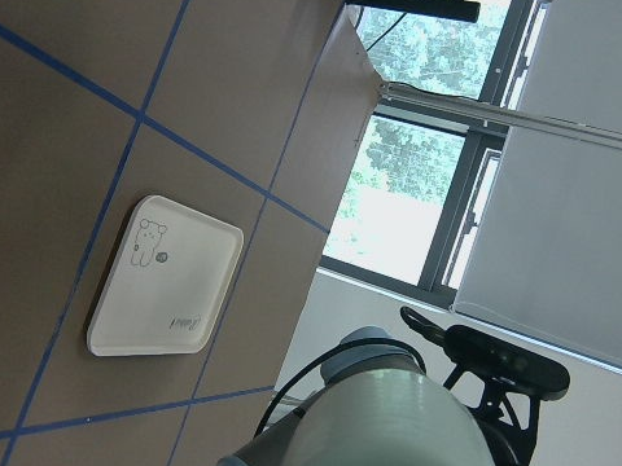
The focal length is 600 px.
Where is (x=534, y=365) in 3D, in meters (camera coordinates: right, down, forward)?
(0.150, 0.089, 0.397)

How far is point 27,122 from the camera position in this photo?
598 millimetres

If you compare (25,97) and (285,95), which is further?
(285,95)

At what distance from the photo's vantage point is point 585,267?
7.718 feet

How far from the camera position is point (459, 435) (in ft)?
0.481

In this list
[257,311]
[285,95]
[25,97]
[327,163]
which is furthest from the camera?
[327,163]

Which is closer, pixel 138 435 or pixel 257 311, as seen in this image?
pixel 138 435

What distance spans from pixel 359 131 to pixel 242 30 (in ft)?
1.993

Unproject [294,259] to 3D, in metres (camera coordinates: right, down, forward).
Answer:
(-0.035, 0.058, 1.320)

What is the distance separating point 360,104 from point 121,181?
779 mm

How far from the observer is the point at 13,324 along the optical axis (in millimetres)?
658

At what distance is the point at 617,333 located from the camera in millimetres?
2275

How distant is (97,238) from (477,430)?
25.57 inches

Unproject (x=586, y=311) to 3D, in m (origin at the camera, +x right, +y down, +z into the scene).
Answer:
(1.090, 0.311, 2.329)

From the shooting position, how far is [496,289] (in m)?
2.474

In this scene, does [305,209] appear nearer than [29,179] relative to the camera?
No

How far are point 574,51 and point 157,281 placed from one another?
2.289m

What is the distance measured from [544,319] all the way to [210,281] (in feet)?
5.857

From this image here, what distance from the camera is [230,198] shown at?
0.990 metres

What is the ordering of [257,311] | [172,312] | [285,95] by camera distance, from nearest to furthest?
[172,312] → [285,95] → [257,311]

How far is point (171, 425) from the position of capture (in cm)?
104.7

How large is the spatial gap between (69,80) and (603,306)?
2229mm

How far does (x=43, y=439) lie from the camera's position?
0.758 meters
